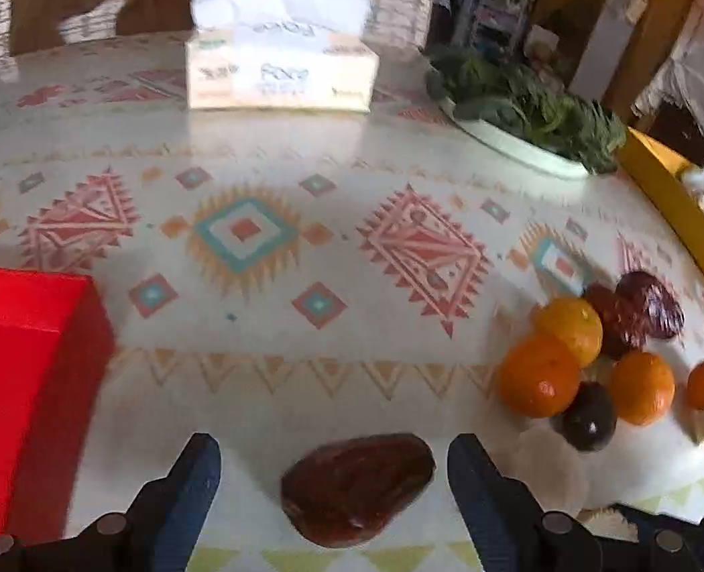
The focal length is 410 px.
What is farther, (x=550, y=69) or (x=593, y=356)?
(x=550, y=69)

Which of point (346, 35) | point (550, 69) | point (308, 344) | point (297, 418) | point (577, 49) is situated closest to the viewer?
point (297, 418)

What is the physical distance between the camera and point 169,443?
0.119 m

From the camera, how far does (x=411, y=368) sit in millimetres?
158

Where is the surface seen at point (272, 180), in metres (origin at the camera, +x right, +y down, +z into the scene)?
(-0.044, -0.061, 0.226)

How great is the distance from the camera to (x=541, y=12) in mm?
2828

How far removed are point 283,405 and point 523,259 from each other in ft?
0.527

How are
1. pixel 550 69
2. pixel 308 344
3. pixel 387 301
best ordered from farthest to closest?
pixel 550 69
pixel 387 301
pixel 308 344

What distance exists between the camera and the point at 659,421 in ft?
0.536

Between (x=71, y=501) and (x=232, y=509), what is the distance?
0.180 feet

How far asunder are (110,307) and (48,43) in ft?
2.526

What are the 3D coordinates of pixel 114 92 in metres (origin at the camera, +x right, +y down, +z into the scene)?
(-0.204, -0.178, 0.293)

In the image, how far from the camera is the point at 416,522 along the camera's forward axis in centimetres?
11.7

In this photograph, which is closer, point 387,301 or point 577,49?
point 387,301

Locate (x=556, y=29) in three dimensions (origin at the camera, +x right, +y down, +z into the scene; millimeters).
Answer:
(1729, -2229, 2696)

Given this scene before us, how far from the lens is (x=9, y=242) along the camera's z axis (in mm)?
162

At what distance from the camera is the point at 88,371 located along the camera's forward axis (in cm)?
11.6

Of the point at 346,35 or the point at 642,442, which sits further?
the point at 346,35

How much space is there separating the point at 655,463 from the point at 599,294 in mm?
90

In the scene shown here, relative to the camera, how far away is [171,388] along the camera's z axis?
5.21 inches

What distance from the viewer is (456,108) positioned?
0.310 m

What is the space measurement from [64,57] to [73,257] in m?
0.425

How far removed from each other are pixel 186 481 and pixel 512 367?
117 millimetres
